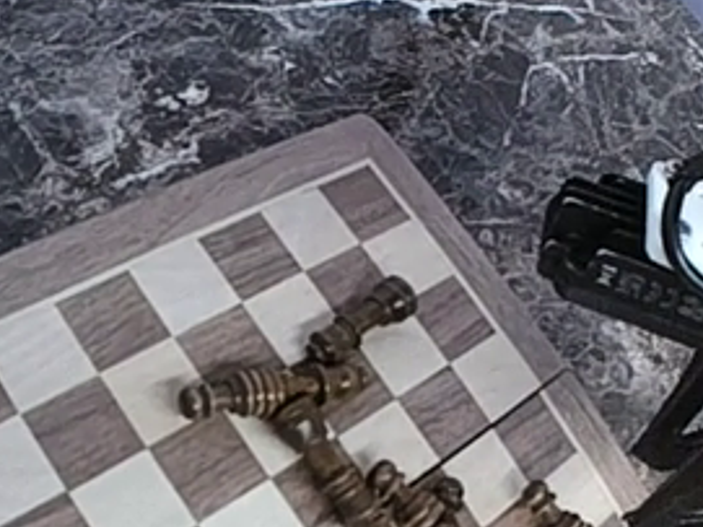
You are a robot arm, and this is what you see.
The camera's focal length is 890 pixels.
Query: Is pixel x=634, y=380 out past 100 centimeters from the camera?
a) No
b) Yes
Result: a)
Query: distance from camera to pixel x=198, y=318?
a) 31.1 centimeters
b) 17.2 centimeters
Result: a)
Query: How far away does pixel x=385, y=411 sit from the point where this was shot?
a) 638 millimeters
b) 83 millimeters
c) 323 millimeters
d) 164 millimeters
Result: c)
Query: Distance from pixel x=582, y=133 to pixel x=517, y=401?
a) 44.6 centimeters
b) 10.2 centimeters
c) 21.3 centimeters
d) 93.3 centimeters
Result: c)
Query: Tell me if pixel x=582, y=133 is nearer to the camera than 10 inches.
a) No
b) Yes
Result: a)
